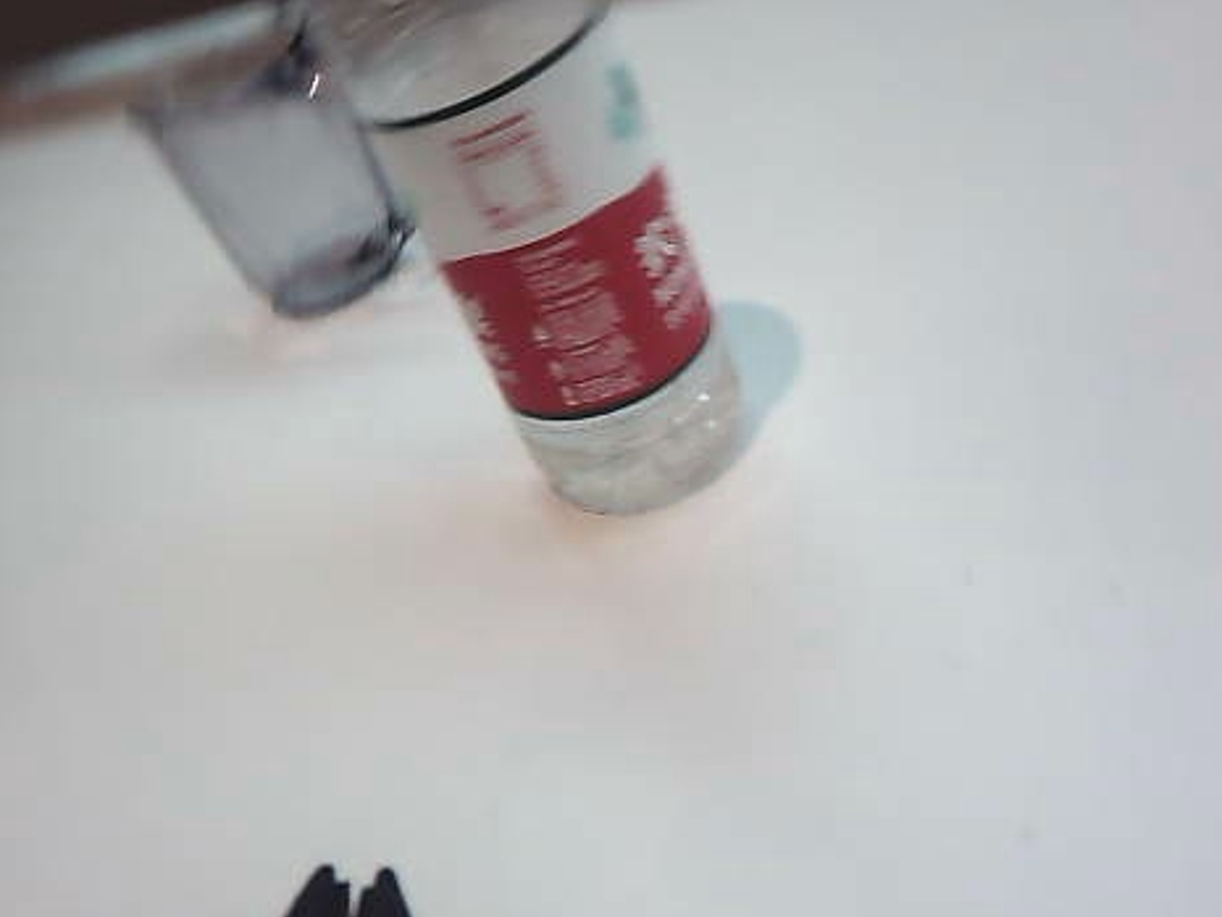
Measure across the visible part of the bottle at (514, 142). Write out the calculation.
Real size ≈ 5.6 cm
Edge pixels: (405, 193), (634, 87)
Apparent size = √((634 − 405)² + (193 − 87)²) = 252 px
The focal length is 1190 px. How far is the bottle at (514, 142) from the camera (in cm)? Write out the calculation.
Depth = focal length × real size ÷ apparent size = 1190 × 5.6 ÷ 252 = 26.4 cm
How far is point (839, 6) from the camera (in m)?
0.524
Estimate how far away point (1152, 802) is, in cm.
21.8
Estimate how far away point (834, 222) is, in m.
0.401
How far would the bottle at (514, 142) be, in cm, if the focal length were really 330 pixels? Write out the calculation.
Depth = focal length × real size ÷ apparent size = 330 × 5.6 ÷ 252 = 7.3 cm
